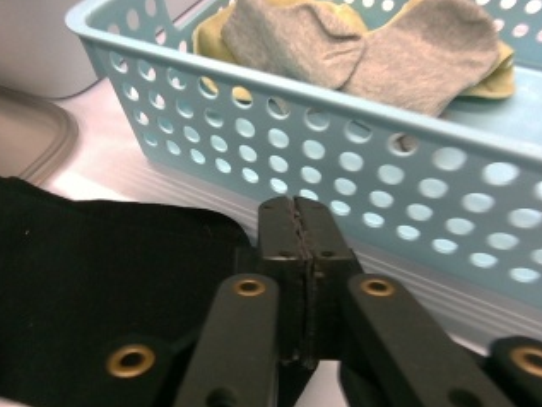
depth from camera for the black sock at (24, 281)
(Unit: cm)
Looks like 16.0 cm.
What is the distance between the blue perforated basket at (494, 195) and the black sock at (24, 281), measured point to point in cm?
My estimate is 19.0 cm.
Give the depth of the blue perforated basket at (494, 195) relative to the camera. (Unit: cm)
The depth is 12.3 cm.
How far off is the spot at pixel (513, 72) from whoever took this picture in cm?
Roughly 26.0 cm.
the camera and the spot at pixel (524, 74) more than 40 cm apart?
No.
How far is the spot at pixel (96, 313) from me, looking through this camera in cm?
It's roughly 15.2 cm from the lens.
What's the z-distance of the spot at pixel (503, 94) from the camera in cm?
Maybe 23.3 cm.
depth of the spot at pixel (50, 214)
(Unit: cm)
Its depth is about 18.0 cm.
